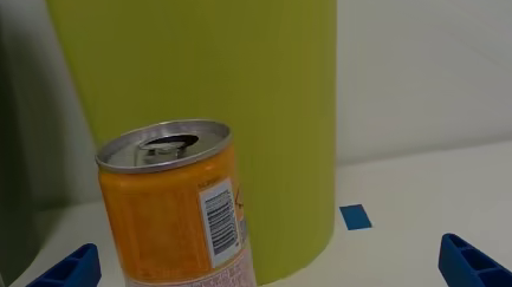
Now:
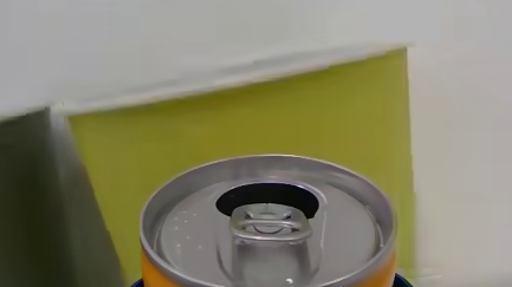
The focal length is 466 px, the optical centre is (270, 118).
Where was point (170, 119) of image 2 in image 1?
out of view
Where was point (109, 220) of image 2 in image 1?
[72, 21]
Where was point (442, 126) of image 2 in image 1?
[359, 7]
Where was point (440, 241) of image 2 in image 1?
[350, 112]
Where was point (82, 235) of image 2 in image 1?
[15, 99]
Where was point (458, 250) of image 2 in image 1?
[364, 121]
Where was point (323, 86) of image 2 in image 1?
out of view
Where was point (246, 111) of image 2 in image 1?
out of view
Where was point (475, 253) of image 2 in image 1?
[379, 123]
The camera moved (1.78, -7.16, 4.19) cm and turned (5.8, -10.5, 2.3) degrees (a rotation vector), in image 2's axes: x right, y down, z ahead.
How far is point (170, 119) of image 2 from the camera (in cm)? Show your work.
In image 1: out of view, so can't triangulate
Depth: about 18.6 cm
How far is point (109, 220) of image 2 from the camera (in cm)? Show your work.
In image 1: (72, 21)
Lens distortion: small
Without the rotation = (72, 21) rotated by (-5.8, 10.5, -2.3) degrees = (166, 79)
Parallax in y = 79 - 220 = -141 px
Pixels from centre = 79 - 118 = -39 px
Depth = (focal length * move down - pixels from centre * move ahead) / parallax = (466 * (-7.16) - (-39) * 4.19) / (-141) = (-3336.56 - (-163.41)) / (-141) = -3173.15 / (-141) = 22.5 cm
